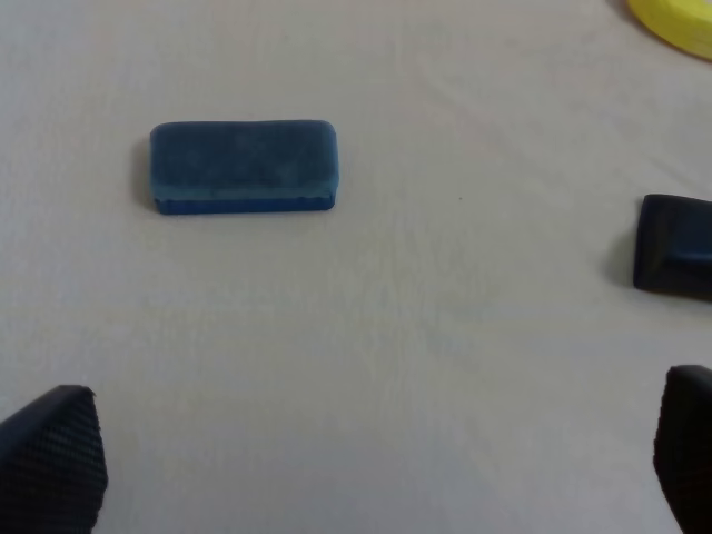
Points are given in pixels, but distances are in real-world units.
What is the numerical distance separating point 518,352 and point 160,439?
199 millimetres

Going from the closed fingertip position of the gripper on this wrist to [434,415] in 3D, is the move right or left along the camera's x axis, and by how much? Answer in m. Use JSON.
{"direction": "right", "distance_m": 0.036}

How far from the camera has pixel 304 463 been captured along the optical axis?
0.345 meters

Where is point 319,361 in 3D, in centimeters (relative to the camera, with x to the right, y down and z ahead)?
(-2.2, 5.1, 37.3)

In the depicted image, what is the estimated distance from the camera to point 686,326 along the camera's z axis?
40.1 cm

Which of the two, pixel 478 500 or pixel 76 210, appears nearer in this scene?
pixel 478 500

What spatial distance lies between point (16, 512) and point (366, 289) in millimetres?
308

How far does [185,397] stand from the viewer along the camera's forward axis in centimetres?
35.7

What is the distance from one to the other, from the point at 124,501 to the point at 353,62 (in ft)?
1.052

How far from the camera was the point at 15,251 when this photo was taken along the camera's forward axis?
15.31 inches

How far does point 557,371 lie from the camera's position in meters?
0.381

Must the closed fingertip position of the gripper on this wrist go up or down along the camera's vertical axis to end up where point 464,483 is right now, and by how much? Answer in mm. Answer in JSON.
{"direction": "down", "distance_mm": 81}

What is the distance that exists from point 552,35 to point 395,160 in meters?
0.175

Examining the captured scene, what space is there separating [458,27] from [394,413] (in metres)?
0.303

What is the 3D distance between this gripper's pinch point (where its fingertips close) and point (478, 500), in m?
0.246

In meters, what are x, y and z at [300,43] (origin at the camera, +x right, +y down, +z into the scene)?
(-0.042, -0.161, 0.490)

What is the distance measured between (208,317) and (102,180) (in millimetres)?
115

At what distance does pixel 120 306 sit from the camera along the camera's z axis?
37.9cm

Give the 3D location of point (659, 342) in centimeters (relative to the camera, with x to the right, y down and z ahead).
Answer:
(17.3, 4.3, 39.5)

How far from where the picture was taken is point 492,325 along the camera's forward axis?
1.285 ft

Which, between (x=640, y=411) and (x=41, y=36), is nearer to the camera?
(x=640, y=411)

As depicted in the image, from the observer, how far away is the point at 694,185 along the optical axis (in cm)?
45.3

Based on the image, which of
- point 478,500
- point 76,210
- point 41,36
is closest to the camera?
point 478,500

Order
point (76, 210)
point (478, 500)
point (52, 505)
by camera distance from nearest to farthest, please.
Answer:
point (52, 505) < point (478, 500) < point (76, 210)

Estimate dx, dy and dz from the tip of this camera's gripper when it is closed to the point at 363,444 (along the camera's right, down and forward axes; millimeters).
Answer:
(-2, 63, 232)

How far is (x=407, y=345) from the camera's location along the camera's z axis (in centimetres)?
38.2

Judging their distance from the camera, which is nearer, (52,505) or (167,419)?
(52,505)
